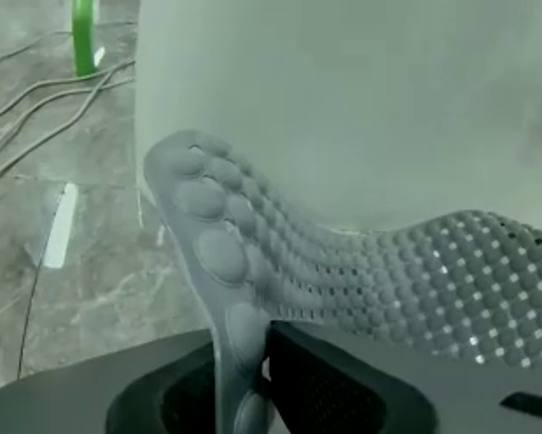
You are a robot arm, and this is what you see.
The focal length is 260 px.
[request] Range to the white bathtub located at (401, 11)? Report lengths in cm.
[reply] 15.4
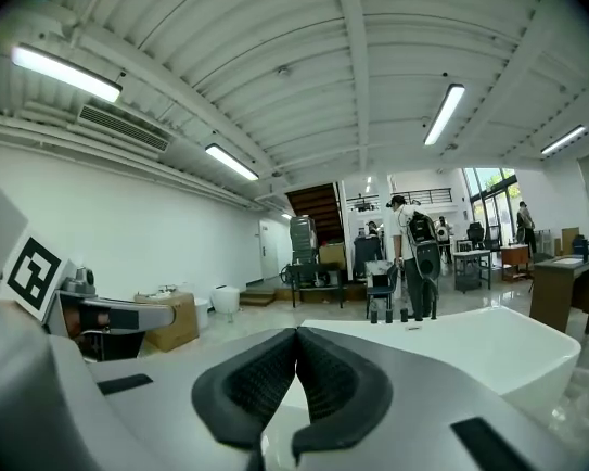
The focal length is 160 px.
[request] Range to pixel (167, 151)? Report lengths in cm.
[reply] 200.8
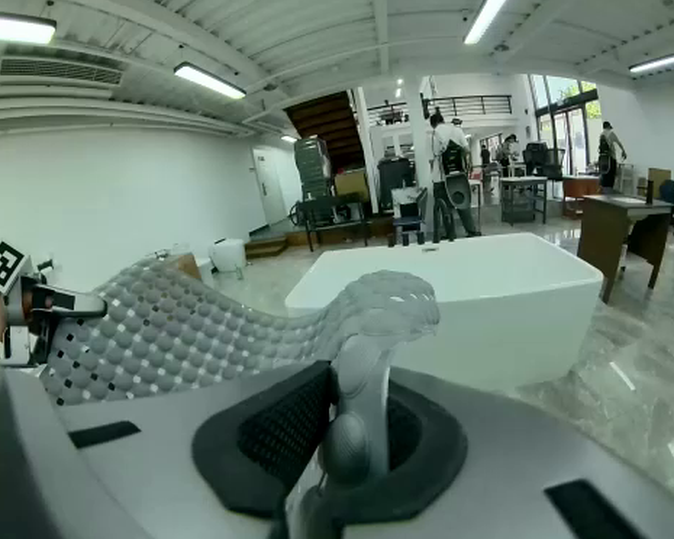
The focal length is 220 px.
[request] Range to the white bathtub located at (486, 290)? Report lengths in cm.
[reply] 73.5
